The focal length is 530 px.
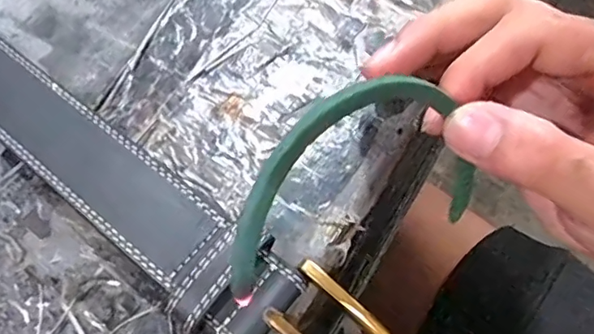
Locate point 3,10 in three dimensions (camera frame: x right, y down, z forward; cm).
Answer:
(-14.1, -7.5, 25.2)

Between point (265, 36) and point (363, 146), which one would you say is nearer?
point (363, 146)

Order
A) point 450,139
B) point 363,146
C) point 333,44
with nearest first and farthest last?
point 450,139
point 363,146
point 333,44

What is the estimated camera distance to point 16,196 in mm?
206

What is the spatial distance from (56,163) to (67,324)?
6.1 centimetres

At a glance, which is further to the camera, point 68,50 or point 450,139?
point 68,50

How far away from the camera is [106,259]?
192 mm

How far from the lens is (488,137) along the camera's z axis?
17.1 cm

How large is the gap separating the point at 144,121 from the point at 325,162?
0.078 m

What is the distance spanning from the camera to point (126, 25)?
25.0 centimetres

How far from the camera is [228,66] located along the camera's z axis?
23.4cm

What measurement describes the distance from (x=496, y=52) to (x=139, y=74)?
0.150 meters

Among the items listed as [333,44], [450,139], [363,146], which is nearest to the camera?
[450,139]

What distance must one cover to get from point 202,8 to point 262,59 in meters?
0.044

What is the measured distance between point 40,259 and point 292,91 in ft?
0.390

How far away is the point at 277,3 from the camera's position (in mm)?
250

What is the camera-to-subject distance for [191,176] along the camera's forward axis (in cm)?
20.9

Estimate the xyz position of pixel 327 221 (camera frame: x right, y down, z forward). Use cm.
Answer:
(1.1, 2.1, 19.9)

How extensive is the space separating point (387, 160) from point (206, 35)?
10.3 cm

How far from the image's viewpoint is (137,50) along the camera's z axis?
24.2cm

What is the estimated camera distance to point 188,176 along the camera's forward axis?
0.685 feet

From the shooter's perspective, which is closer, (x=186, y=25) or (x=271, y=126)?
(x=271, y=126)

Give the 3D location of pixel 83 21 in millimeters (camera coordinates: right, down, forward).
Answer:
(-101, -69, 251)
